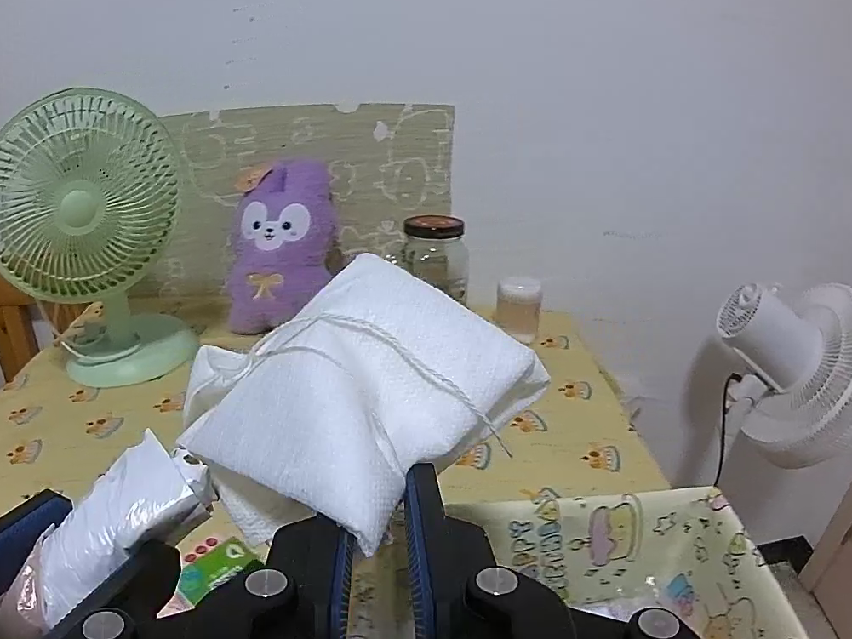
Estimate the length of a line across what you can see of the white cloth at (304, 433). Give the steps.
Actual size ~ 8.0 cm
Endpoints: (226, 507), (448, 298)
Apparent size = sqrt((448 - 226)**2 + (507 - 298)**2) = 305 px
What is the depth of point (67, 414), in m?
0.48
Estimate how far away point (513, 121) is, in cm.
63.1
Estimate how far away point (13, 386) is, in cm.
52.8
